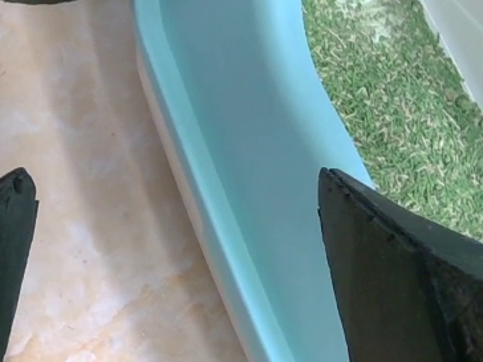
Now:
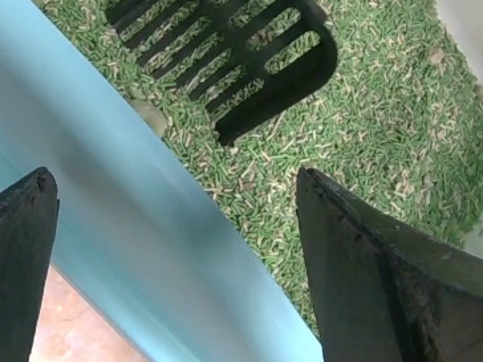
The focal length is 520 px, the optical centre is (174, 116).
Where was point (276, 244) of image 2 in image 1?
hidden
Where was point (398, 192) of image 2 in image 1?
hidden
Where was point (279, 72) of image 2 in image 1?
moved
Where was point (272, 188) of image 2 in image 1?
hidden
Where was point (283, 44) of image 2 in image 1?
moved
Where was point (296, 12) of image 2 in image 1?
moved
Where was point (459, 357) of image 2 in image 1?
on the gripper
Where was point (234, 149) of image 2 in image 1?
hidden
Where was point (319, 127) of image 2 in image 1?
hidden
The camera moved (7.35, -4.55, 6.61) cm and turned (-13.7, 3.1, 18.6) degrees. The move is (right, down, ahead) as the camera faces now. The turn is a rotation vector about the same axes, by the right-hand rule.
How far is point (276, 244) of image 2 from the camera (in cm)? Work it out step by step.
Same point in image 1: hidden, so can't triangulate
Depth ≈ 30.3 cm
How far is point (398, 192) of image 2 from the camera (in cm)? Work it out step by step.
Same point in image 1: hidden, so can't triangulate
Depth ≈ 33.7 cm
